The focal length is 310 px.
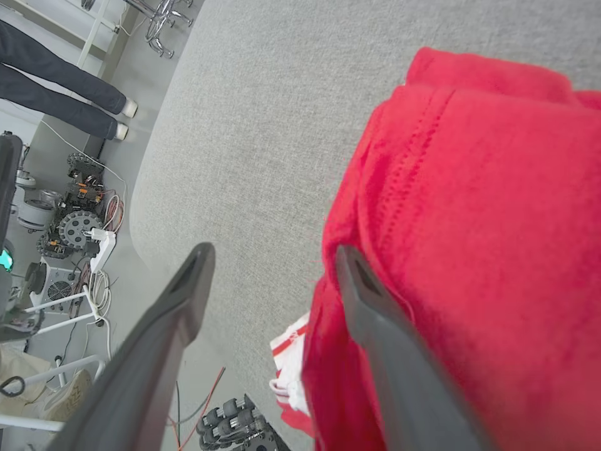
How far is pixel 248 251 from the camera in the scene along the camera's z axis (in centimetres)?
22.9

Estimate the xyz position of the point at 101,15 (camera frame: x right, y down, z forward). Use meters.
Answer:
(-1.464, -1.559, 2.050)

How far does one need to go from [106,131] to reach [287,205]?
6.316 feet

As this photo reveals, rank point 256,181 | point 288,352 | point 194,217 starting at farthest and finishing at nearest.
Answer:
point 194,217 → point 256,181 → point 288,352

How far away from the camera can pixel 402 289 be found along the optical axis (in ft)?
0.34

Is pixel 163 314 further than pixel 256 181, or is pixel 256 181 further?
pixel 256 181

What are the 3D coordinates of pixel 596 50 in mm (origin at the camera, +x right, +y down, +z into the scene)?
(106, -63, 116)

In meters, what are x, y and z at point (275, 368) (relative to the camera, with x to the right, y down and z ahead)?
(-0.017, 0.094, 0.201)

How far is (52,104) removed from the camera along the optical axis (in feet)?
4.68

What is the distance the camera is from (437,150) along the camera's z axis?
0.341 ft

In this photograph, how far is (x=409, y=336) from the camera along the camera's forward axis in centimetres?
7.3

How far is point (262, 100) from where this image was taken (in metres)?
0.25

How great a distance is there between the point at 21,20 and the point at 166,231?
8.694 feet

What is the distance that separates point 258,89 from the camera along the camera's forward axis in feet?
0.84

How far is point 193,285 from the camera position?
0.268 feet

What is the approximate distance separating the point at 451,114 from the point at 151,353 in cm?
11.0

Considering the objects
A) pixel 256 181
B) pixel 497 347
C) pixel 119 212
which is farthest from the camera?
pixel 119 212

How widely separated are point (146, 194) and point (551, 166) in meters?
0.42

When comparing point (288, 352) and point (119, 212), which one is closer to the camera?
point (288, 352)

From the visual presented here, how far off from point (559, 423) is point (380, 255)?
61 mm

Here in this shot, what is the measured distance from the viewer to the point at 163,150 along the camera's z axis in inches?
15.21

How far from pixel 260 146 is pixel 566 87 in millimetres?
178
